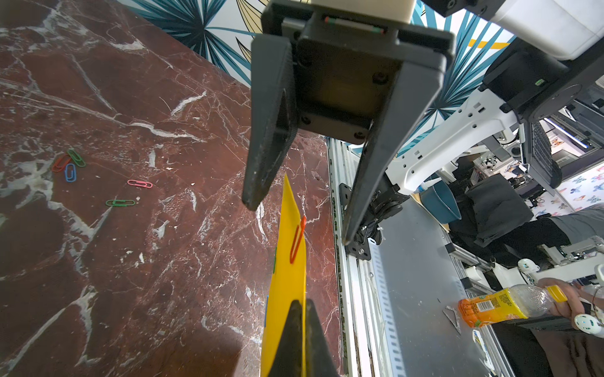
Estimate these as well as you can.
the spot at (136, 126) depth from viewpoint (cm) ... 34
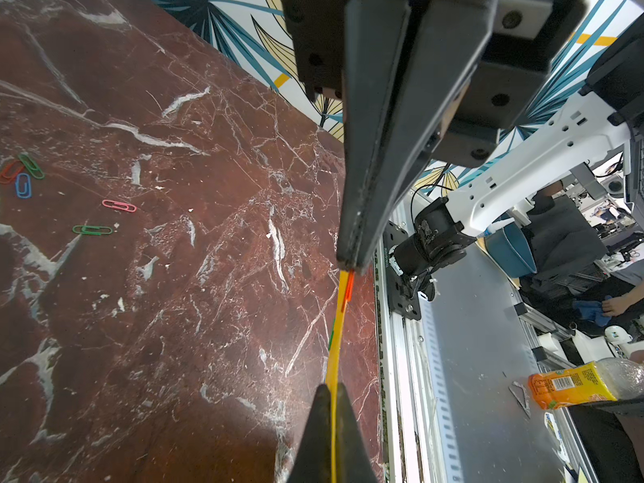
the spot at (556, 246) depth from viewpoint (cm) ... 183
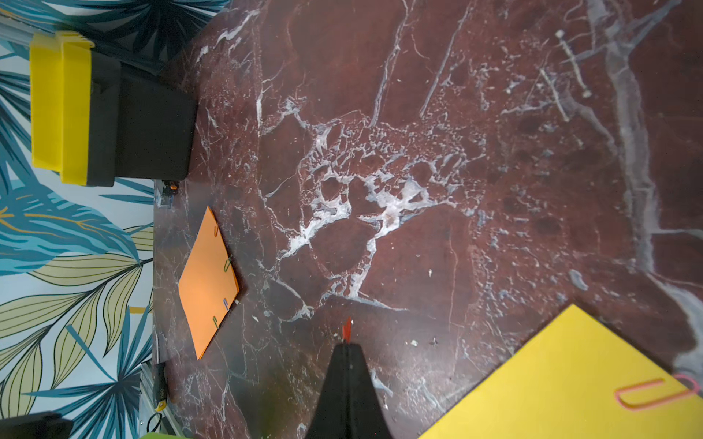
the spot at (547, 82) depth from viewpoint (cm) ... 13
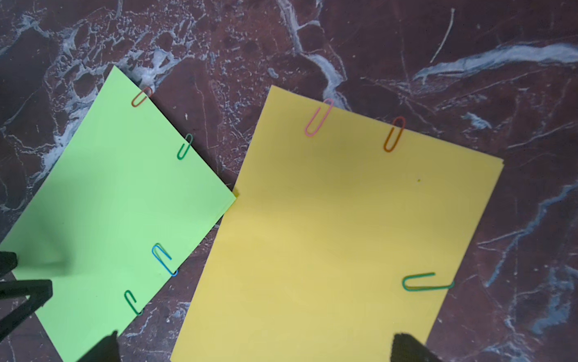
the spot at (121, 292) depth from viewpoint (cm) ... 21
